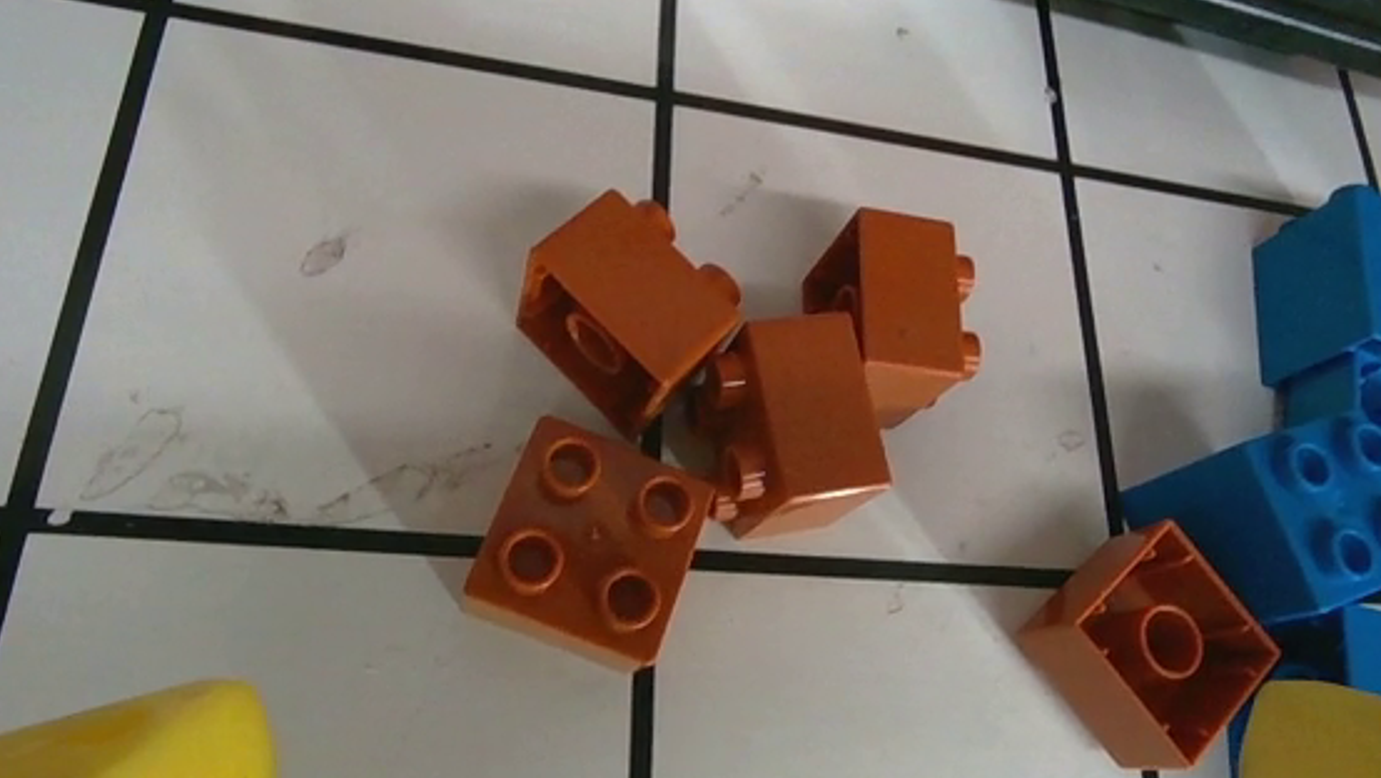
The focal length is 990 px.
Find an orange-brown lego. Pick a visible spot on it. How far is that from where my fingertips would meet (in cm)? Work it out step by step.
Where the fingertips would meet: pixel (755, 731), depth ≈ 9.4 cm
Orange-brown lego: pixel (614, 305), depth ≈ 15.9 cm
Ahead = object depth - fingertip depth = 15.9 - 9.4 = 6.5 cm
Right of the fingertips ≈ -2.2 cm
Down from the fingertips ≈ -4.5 cm
Straight-line distance = sqrt(ahead^2 + right^2 + down^2) = sqrt(6.5^2 + (-2.2)^2 + (-4.5)^2) = 8.2 cm
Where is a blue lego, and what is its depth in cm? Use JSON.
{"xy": [1369, 273], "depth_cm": 21.1}
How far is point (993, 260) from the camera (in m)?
0.223
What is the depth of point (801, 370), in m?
0.163
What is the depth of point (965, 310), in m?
0.216
